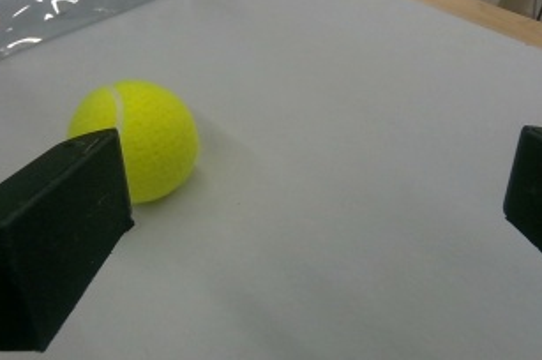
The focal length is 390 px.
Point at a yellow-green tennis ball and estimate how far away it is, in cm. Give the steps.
Location: (131, 106)
Opposite edges: (97, 90), (185, 180)
Apparent size = √((185 − 97)² + (180 − 90)²) = 126 px
Actual size ≈ 6.4 cm
Distance from the camera = focal length × actual size ÷ apparent size = 390 × 6.4 ÷ 126 = 19.8 cm
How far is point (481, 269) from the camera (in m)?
0.201
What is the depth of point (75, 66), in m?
0.309
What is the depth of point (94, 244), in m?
0.074
